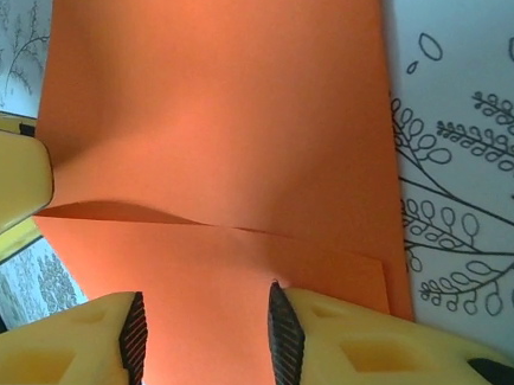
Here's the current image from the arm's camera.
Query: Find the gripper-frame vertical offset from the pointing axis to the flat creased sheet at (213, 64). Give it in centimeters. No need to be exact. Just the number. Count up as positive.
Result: 4
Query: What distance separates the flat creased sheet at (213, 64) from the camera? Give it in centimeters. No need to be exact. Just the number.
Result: 10
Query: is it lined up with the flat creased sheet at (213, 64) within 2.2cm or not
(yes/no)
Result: No
